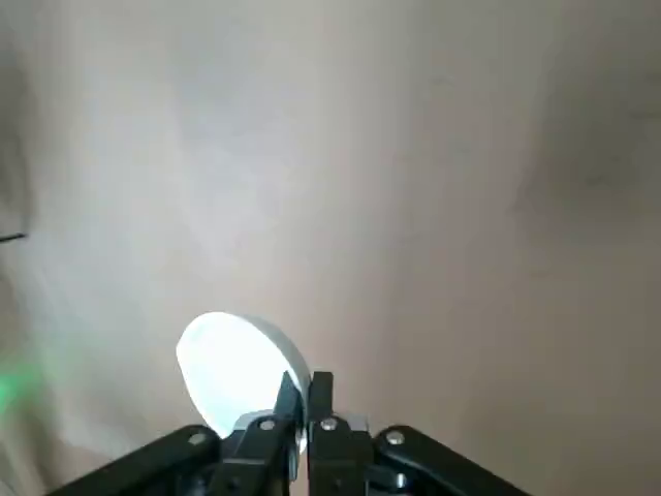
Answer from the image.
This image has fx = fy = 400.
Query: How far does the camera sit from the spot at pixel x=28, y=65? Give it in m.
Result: 0.364
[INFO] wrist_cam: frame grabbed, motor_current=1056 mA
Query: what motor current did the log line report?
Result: The log reported a motor current of 1056 mA.
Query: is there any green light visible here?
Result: Yes, at the left edge.
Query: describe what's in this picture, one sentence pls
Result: A black two-fingered gripper holds a smooth white rounded object in front of a plain, blurry beige-grey surface, with a green glow at the left edge.
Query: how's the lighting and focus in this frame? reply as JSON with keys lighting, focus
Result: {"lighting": "uneven, with shadowy patches and a blown-out bright spot", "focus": "soft background, gripper fairly clear"}
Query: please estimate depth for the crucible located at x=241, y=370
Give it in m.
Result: 0.188
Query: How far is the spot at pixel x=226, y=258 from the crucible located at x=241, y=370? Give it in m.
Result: 0.212
